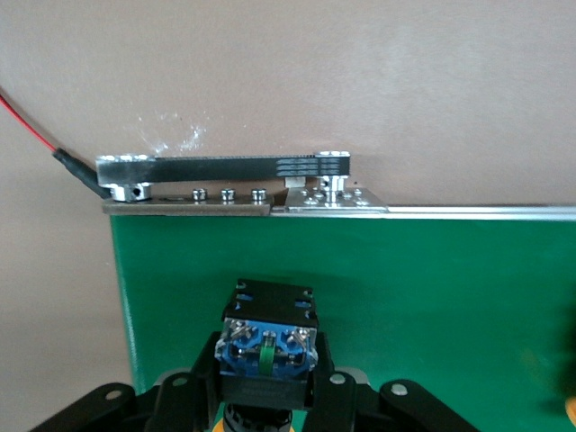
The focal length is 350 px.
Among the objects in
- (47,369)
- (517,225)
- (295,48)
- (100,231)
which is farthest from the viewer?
(47,369)

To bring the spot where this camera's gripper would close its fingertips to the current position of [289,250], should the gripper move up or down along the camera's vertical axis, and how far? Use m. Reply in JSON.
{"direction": "up", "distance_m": 0.048}

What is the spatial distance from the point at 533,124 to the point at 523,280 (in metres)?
0.110

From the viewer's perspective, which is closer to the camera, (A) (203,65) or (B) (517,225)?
(B) (517,225)

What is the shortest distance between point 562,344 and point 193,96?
24.3 cm

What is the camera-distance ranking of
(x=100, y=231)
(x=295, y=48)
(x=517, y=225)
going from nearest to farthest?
(x=517, y=225), (x=295, y=48), (x=100, y=231)

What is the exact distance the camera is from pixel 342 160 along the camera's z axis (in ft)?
0.616

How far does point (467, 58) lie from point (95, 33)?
223 millimetres

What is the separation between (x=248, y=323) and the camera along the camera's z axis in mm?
130

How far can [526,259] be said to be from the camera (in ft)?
0.539

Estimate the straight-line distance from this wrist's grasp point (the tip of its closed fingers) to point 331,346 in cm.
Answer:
3.3

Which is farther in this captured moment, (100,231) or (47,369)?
(47,369)

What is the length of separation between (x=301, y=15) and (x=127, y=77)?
11.2cm

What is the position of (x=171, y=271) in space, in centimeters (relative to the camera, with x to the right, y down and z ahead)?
(-5.8, 2.5, 17.0)

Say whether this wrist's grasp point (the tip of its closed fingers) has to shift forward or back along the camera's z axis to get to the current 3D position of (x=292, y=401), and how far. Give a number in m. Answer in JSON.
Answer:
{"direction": "back", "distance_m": 0.041}

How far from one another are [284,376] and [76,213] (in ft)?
0.625

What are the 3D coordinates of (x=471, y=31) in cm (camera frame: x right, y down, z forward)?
(10.7, -11.2, 20.4)

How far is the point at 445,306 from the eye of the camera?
0.557 feet

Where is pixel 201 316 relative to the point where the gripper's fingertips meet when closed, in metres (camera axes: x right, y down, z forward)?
(-0.035, -0.014, 0.010)

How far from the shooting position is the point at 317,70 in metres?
0.210

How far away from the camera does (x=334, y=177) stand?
188 millimetres

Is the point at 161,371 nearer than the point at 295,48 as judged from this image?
Yes

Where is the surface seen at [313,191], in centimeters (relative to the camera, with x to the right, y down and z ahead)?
(1.3, -1.6, 19.3)

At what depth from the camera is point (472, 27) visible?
204 mm

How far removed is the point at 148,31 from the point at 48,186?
12.1 cm

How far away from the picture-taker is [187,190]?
180 millimetres

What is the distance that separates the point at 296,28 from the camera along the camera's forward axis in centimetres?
20.5
